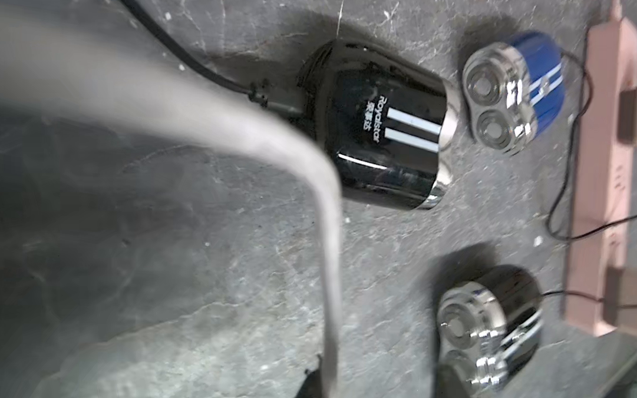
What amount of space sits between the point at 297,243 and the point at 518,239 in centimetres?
16.8

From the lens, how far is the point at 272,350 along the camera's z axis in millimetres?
157

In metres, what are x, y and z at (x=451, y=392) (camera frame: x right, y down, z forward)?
(0.030, 0.040, 0.087)

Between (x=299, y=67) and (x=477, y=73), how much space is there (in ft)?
0.32

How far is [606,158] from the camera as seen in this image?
0.27 metres

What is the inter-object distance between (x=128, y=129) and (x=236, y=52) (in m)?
0.04

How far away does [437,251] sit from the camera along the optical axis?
0.671ft

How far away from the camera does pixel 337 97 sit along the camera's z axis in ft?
0.42

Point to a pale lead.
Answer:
(329, 262)

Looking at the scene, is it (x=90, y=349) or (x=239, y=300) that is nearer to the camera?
(x=90, y=349)

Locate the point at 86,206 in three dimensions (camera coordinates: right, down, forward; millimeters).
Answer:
(-63, 1, 121)

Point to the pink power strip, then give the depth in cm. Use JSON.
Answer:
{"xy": [605, 176], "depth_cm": 26.8}

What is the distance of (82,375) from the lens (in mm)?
125

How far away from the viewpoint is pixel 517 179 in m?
0.24

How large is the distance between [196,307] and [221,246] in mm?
20

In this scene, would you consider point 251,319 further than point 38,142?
Yes

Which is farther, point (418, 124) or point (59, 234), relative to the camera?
point (418, 124)

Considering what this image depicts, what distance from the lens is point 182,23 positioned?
0.13m

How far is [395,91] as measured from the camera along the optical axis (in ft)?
0.45
